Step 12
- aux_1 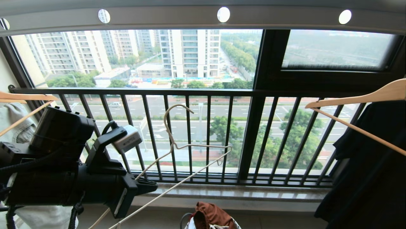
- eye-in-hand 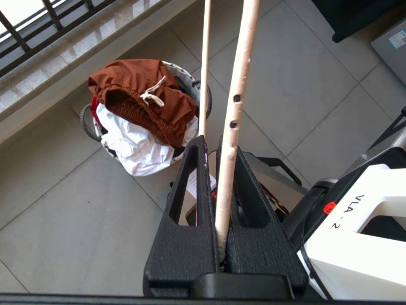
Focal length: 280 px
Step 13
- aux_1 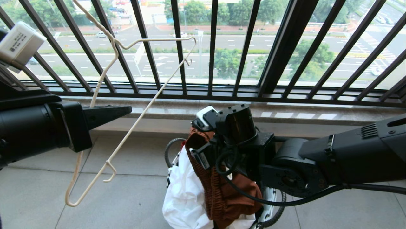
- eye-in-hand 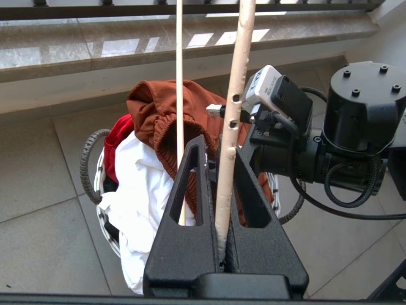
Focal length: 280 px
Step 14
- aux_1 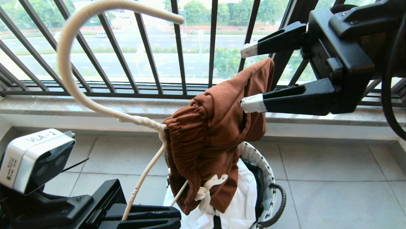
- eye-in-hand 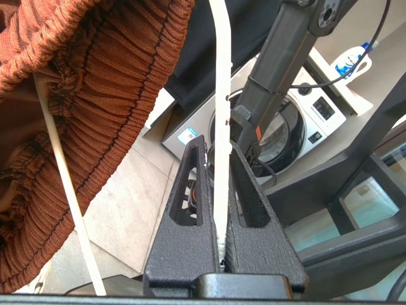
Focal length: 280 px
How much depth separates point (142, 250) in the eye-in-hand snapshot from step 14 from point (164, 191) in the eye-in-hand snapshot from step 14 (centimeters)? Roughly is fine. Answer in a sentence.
Seen from the camera, point (164, 191) in the eye-in-hand snapshot from step 14 lies further off than point (142, 250) in the eye-in-hand snapshot from step 14 by about 34 cm.

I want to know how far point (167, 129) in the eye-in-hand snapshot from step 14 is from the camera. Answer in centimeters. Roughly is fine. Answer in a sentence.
Point (167, 129) in the eye-in-hand snapshot from step 14 is at a depth of 167 cm.

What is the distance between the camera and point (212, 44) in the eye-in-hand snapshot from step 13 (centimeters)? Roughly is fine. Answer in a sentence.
From the lens, point (212, 44) in the eye-in-hand snapshot from step 13 is about 74 cm away.

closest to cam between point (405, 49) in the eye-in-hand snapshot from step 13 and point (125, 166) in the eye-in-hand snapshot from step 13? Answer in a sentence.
Between point (405, 49) in the eye-in-hand snapshot from step 13 and point (125, 166) in the eye-in-hand snapshot from step 13, the lens is nearest to point (125, 166) in the eye-in-hand snapshot from step 13.

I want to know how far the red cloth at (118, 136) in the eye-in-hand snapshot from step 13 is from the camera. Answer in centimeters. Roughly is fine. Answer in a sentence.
The camera sees the red cloth at (118, 136) in the eye-in-hand snapshot from step 13 at a depth of 46 cm.

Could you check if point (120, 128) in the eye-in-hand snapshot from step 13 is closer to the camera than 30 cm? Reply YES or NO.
NO

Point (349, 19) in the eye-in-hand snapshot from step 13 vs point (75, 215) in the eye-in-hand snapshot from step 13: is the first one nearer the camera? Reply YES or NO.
NO

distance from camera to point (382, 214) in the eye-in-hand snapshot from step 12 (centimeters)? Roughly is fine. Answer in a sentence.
Point (382, 214) in the eye-in-hand snapshot from step 12 has a depth from the camera of 36 cm.

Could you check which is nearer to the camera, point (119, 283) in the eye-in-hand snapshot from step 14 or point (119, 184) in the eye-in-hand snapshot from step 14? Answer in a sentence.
Between point (119, 283) in the eye-in-hand snapshot from step 14 and point (119, 184) in the eye-in-hand snapshot from step 14, the lens is nearest to point (119, 283) in the eye-in-hand snapshot from step 14.

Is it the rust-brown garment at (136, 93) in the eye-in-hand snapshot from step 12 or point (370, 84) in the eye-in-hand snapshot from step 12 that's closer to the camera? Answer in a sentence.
Between the rust-brown garment at (136, 93) in the eye-in-hand snapshot from step 12 and point (370, 84) in the eye-in-hand snapshot from step 12, the lens is nearest to the rust-brown garment at (136, 93) in the eye-in-hand snapshot from step 12.

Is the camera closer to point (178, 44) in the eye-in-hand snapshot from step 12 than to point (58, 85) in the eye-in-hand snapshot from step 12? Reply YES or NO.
NO

